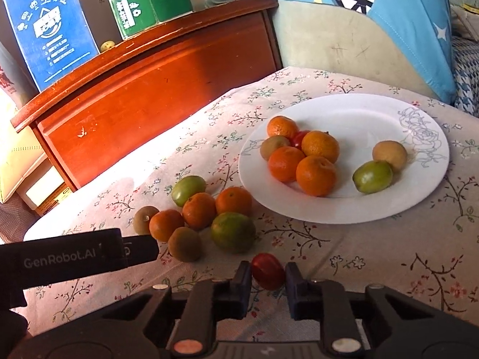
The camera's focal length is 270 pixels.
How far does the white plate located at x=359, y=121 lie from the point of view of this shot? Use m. 0.274
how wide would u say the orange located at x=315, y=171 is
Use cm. 3.1
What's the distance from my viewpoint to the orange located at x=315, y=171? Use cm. 19.7
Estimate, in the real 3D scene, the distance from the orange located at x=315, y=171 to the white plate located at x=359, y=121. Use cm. 12.2
